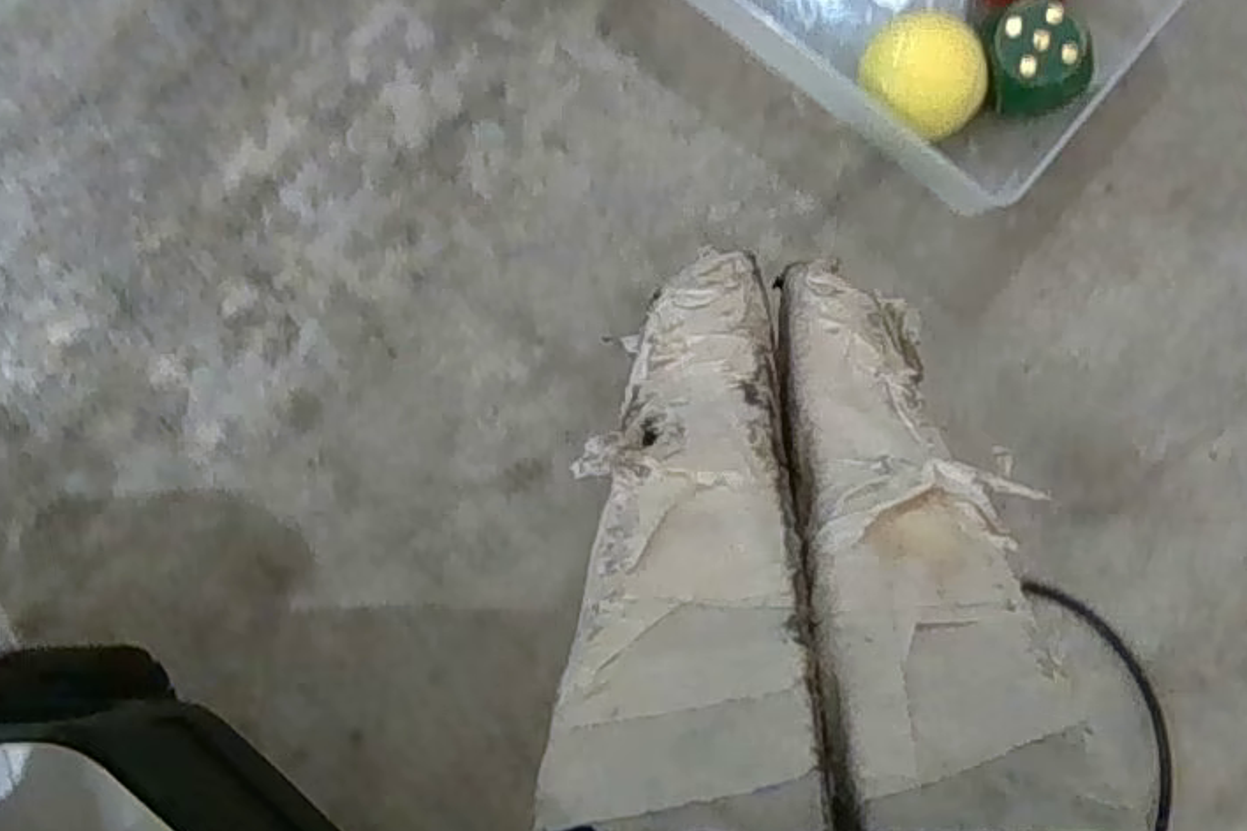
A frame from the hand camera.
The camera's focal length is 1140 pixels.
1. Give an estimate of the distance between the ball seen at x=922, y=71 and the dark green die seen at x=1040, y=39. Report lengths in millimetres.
About 61 millimetres, straight-line.
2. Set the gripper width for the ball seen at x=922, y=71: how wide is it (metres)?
I'd put it at 0.063 metres.
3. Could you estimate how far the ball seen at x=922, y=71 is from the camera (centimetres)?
55.9 centimetres.
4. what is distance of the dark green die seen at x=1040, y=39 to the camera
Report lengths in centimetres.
56.0 centimetres from the camera.
